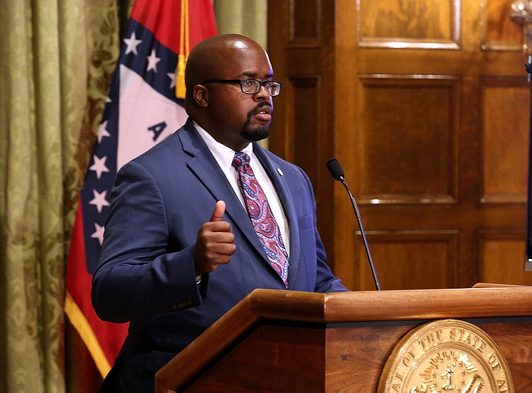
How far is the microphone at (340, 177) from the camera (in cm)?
750.7
